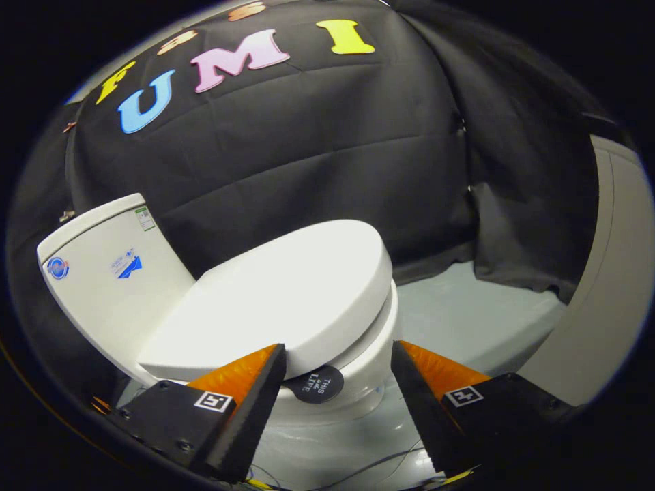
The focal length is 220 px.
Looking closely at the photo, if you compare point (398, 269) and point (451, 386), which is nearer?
point (451, 386)

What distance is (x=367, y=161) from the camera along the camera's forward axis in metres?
0.675

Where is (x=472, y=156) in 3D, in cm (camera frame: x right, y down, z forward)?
(54.9, -40.3, 66.3)

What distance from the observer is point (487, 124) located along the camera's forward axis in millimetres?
509

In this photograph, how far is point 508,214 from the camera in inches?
24.33

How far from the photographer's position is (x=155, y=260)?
1.251 feet

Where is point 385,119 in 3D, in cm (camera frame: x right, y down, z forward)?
(18.4, -48.3, 61.4)

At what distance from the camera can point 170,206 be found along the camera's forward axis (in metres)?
0.657

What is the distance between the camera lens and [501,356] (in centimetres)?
44.8

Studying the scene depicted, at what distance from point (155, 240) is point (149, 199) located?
1.363 feet

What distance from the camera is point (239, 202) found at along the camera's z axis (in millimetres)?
687

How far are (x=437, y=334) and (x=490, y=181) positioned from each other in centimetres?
66.2

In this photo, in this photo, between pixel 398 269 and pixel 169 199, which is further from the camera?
pixel 398 269

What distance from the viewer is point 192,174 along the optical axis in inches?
24.74

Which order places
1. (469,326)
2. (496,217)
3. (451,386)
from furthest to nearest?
(496,217), (469,326), (451,386)

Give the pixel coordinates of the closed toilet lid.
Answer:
[284, 293]

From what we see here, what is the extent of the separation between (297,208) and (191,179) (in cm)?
39.9

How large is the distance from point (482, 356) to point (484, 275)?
0.411 meters
